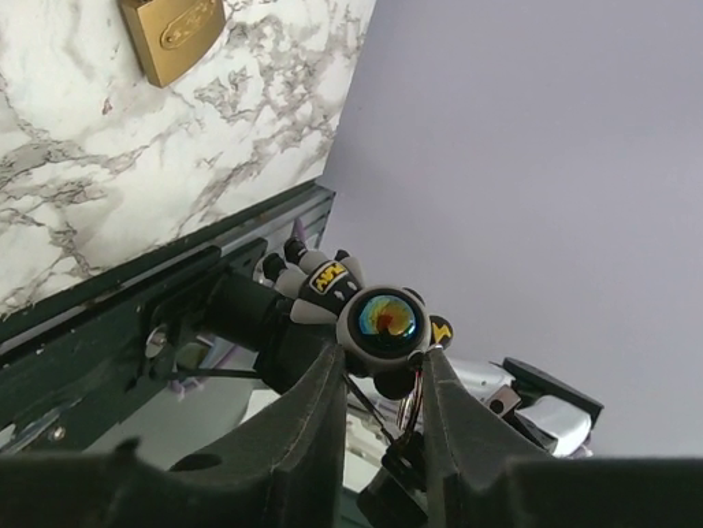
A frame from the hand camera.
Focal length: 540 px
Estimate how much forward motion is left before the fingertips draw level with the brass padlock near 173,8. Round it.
0.20 m from the fingertips.
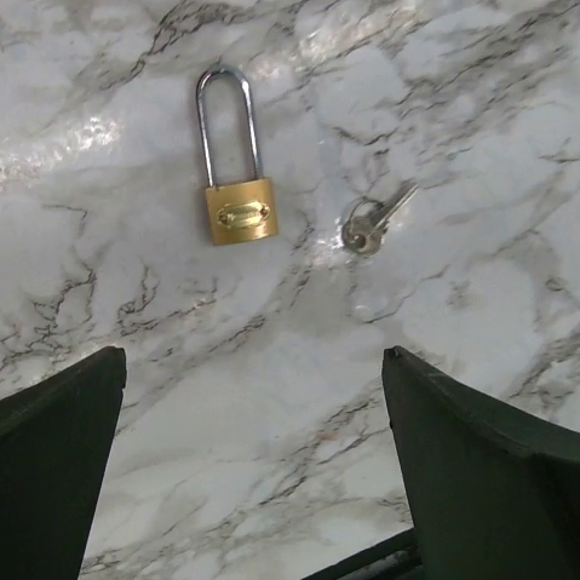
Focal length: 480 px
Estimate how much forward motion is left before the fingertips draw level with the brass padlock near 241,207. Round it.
0.08 m from the fingertips.
